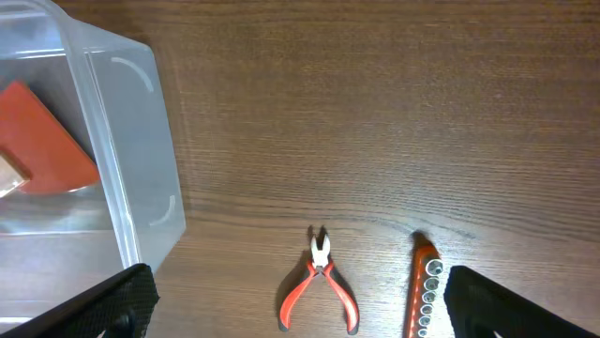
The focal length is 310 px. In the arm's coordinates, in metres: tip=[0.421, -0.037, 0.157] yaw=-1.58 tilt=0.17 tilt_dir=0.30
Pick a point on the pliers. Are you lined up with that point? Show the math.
Pliers: pixel (320, 264)
Spot straight below the gripper: (308, 158)
Gap right in the picture ≈ 0.013 m
Gap up in the picture ≈ -0.096 m
Picture right, in the arm's axes = (cos(yaw), sin(yaw)) = (cos(-1.58), sin(-1.58)) = (-0.009, -1.000)
Picture up, in the arm's axes = (-sin(yaw), cos(yaw)) = (1.000, -0.009)
Move = gap right × picture right + gap up × picture up = 0.013 × (-0.009, -1.000) + (-0.096) × (1.000, -0.009) = (-0.096, -0.012) m
Goal = tip + move = (0.421, -0.037) + (-0.096, -0.012) = (0.325, -0.049) m
Length of the move = √((-0.096)² + (-0.012)²) = 0.097 m
Lined up (within 0.02 m)? 0.097 ≥ 0.02, so no
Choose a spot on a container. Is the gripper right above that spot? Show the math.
Container: pixel (82, 233)
Spot straight below the gripper: (308, 158)
Gap right in the picture ≈ -0.217 m
Gap up in the picture ≈ -0.080 m
Picture right, in the arm's axes = (cos(yaw), sin(yaw)) = (cos(-1.58), sin(-1.58)) = (-0.009, -1.000)
Picture up, in the arm's axes = (-sin(yaw), cos(yaw)) = (1.000, -0.009)
Move = gap right × picture right + gap up × picture up = -0.217 × (-0.009, -1.000) + (-0.080) × (1.000, -0.009) = (-0.078, 0.218) m
Goal = tip + move = (0.421, -0.037) + (-0.078, 0.218) = (0.343, 0.181) m
Length of the move = √((-0.078)² + 0.218²) = 0.232 m
Lined up (within 0.02 m)? 0.232 ≥ 0.02, so no
